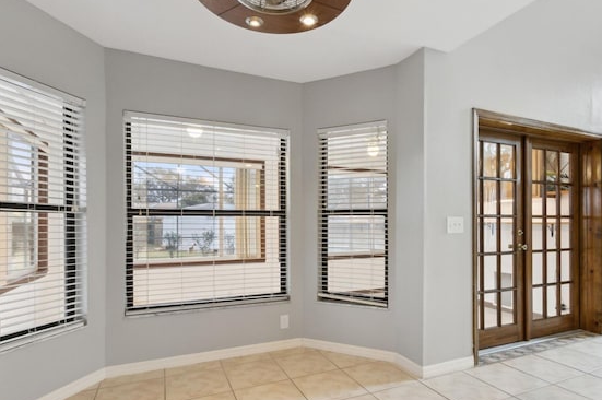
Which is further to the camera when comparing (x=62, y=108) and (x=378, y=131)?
(x=378, y=131)

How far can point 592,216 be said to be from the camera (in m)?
3.70

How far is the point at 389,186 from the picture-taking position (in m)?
3.10

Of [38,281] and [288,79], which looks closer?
[38,281]

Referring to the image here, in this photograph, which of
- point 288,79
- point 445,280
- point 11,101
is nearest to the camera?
point 11,101

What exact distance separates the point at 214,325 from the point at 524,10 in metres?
3.99

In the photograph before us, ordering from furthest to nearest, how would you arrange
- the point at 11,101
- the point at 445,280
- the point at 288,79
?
the point at 288,79 → the point at 445,280 → the point at 11,101

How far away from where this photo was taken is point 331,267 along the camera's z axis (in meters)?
3.35

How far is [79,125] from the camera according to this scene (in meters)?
2.71

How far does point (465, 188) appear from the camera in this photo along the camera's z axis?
291 centimetres

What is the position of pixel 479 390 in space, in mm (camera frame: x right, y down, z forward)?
(1299, 1390, 2488)

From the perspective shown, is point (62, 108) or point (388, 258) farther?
point (388, 258)

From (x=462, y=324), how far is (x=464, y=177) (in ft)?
4.01

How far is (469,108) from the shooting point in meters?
2.95

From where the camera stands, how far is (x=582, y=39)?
350 centimetres

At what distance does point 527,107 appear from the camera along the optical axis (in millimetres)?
3195

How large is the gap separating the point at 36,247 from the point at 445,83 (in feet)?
10.6

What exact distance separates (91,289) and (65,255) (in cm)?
31

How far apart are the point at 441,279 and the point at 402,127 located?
130 centimetres

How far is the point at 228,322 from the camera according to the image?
3171 mm

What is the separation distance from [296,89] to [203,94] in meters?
0.88

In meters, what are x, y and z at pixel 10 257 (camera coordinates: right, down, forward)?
(-1.79, 0.36, 2.24)

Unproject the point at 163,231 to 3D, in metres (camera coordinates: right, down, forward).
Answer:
(-1.16, 0.26, 3.01)
